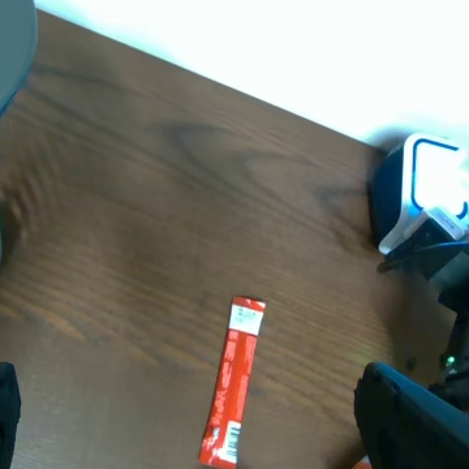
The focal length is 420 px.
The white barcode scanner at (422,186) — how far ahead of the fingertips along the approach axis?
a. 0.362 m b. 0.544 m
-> a. 0.362 m
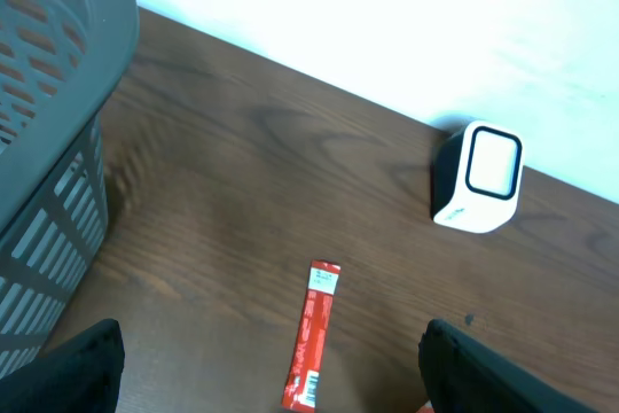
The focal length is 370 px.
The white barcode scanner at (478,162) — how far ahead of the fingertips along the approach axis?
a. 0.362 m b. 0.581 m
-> a. 0.362 m
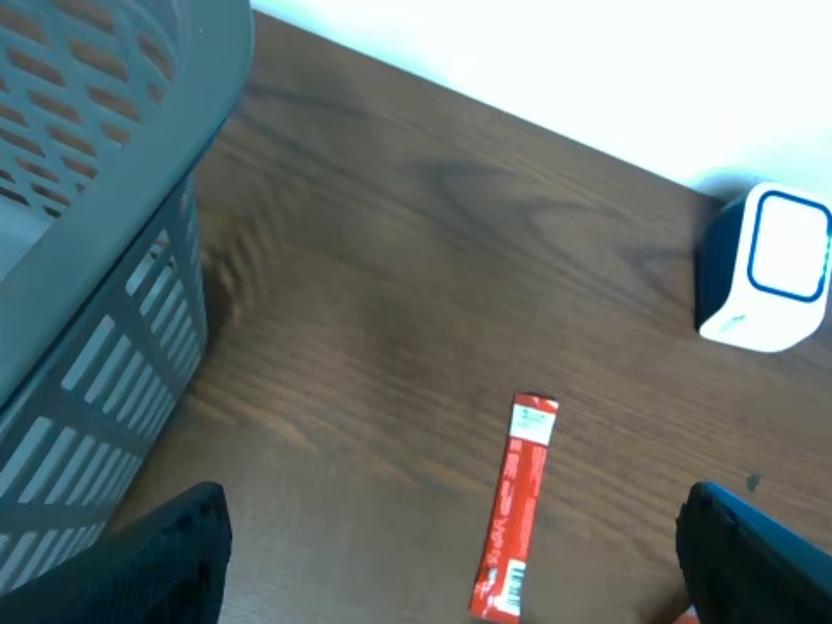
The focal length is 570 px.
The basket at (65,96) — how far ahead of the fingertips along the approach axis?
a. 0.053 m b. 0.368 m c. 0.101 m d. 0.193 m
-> d. 0.193 m
